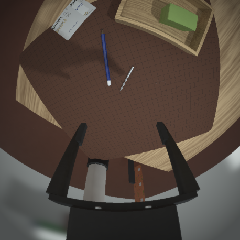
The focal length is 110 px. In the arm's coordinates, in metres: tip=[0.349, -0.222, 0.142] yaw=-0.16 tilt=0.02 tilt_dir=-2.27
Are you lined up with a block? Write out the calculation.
Block: at (178, 18)
Going straight down, the gripper lands at: (121, 89)
Gap right in the picture ≈ 0.090 m
Gap up in the picture ≈ 0.150 m
Picture right, in the arm's axes = (cos(yaw), sin(yaw)) = (cos(-0.16), sin(-0.16)) = (0.987, -0.159)
Picture up, in the arm's axes = (-sin(yaw), cos(yaw)) = (0.159, 0.987)
Move = gap right · picture right + gap up · picture up = 0.090 · (0.987, -0.159) + 0.150 · (0.159, 0.987) = (0.113, 0.134) m
Goal = tip + move = (0.349, -0.222) + (0.113, 0.134) = (0.462, -0.088) m
Length of the move = √(0.113² + 0.134²) = 0.175 m
Lined up (within 0.02 m)? 0.175 ≥ 0.02, so no
